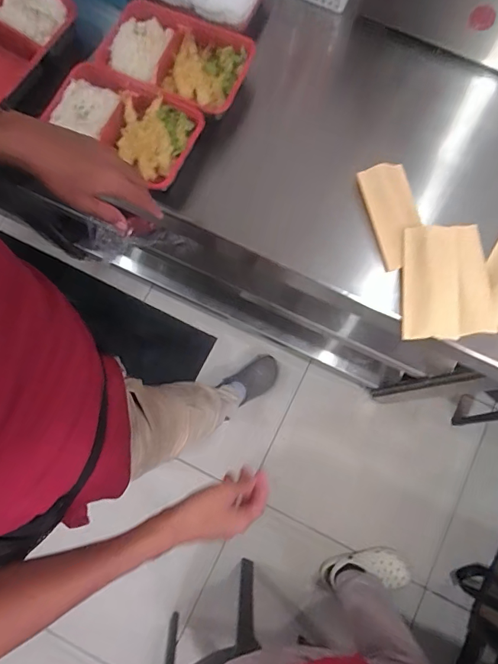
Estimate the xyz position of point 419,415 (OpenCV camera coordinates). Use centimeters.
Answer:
(55.8, 27.4, 134.1)

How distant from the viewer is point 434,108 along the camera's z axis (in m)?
0.738

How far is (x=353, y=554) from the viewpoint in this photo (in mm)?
1212

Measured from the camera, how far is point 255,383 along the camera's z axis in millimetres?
1263

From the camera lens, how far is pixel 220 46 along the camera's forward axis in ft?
2.114

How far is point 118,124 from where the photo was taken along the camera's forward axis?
0.616m

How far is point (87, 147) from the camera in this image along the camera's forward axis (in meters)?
0.434

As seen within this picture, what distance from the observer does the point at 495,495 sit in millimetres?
1247

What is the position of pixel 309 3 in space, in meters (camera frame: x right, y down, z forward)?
(0.102, -0.556, 0.712)

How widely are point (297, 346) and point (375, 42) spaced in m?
0.758

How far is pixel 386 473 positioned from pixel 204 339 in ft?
2.352

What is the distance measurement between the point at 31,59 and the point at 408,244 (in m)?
0.666

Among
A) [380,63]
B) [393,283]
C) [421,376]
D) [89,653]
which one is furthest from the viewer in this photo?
[89,653]

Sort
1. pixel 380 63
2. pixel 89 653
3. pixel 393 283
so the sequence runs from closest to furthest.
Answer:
pixel 393 283, pixel 380 63, pixel 89 653

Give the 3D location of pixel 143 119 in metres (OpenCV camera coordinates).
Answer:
(-0.153, -0.308, 0.607)

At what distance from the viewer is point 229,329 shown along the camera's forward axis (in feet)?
4.603

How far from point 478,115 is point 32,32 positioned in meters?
0.750

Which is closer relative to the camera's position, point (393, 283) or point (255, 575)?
point (393, 283)

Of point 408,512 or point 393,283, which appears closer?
point 393,283

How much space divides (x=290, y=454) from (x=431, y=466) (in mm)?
453

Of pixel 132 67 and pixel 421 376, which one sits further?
pixel 421 376

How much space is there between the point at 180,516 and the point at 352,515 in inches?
39.38

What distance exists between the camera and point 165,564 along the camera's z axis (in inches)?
47.04
